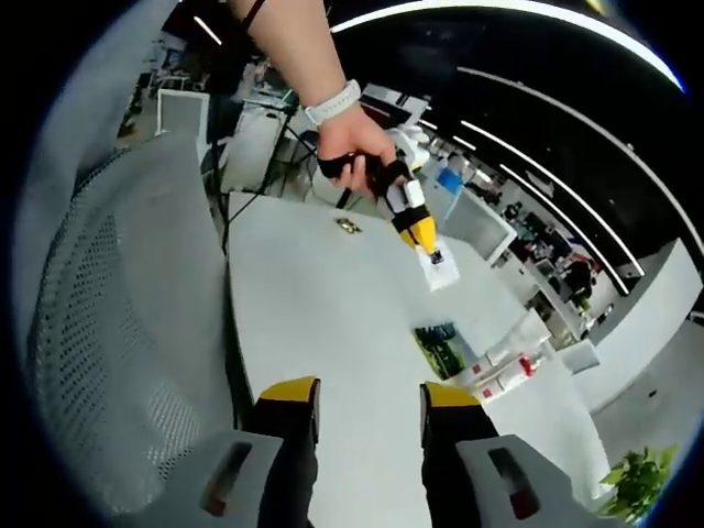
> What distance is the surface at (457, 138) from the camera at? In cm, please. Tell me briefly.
462.7 cm, roughly.
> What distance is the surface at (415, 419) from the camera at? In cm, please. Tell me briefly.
27.8 cm, roughly.
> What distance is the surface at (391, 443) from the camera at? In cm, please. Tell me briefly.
23.5 cm, roughly.
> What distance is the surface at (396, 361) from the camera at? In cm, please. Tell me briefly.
34.8 cm, roughly.
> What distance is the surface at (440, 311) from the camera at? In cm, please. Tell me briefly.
52.1 cm, roughly.
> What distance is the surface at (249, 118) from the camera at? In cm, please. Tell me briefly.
123.2 cm, roughly.
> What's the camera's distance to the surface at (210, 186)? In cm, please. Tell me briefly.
Approximately 153.1 cm.
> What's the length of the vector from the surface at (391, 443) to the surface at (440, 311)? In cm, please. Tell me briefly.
They're about 34.3 cm apart.
